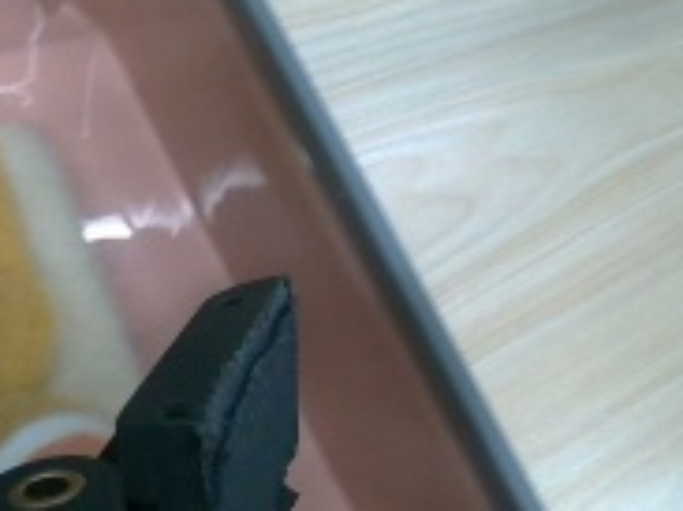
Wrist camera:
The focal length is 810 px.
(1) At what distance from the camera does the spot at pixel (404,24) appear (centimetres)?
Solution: It's roughly 29.9 centimetres from the lens.
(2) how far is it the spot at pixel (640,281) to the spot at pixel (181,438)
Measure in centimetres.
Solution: Roughly 24.9 centimetres.
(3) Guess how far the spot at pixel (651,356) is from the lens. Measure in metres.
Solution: Maybe 0.277 metres.
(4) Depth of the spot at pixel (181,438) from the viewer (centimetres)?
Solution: About 7.1 centimetres from the camera.
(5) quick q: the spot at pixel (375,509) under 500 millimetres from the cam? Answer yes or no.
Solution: Yes
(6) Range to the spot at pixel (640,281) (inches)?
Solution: The depth is 11.3 inches.
